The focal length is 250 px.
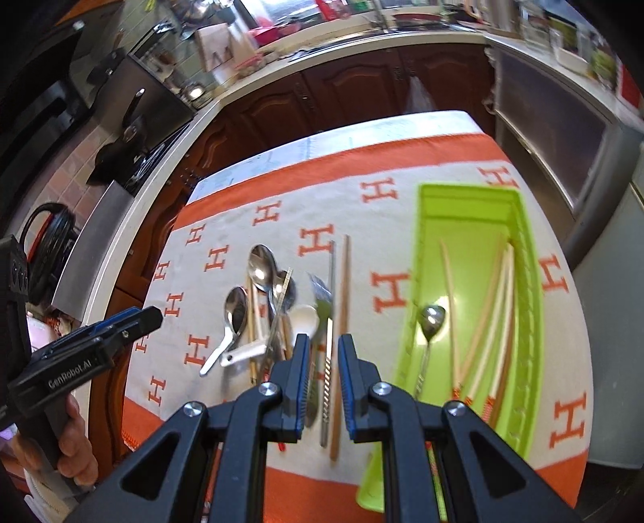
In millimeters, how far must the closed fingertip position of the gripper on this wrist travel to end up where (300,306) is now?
129

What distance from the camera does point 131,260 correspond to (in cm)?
45.7

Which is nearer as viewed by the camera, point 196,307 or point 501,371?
point 501,371

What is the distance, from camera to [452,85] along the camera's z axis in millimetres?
622

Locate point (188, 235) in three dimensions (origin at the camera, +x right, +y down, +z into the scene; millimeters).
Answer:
(-275, -86, 446)

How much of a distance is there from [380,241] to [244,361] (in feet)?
0.69

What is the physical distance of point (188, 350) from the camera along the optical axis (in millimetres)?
305

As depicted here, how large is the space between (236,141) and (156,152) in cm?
34.1

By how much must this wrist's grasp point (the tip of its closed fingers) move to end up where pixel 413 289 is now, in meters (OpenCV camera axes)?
(0.071, -0.027, 0.059)

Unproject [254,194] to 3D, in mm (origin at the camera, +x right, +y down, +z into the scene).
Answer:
(-123, -151, 417)

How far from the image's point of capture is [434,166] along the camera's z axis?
0.30m

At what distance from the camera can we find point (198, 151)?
2.218 ft

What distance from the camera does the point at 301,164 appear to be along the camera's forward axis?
16.04 inches

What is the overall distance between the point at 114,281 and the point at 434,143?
67.6 cm

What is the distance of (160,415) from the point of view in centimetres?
26.9

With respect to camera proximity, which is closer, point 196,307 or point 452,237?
point 452,237

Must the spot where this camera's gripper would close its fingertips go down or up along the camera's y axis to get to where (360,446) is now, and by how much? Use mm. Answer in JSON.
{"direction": "down", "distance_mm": 114}

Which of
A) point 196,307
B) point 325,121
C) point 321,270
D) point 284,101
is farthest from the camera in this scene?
point 325,121

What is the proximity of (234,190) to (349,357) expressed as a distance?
454 millimetres

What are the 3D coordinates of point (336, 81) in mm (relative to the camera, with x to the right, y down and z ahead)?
(50, -725, 697)

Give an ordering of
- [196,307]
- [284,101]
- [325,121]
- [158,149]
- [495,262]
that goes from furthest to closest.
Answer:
[325,121] → [284,101] → [158,149] → [196,307] → [495,262]

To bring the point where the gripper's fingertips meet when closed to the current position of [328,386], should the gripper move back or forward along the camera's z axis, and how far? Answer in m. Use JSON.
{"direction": "forward", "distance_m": 0.088}

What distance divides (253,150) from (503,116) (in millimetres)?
1066

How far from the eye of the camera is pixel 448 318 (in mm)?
205

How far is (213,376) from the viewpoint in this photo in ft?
0.89

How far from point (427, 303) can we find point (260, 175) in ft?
1.27

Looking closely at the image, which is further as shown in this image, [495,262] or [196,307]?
[196,307]
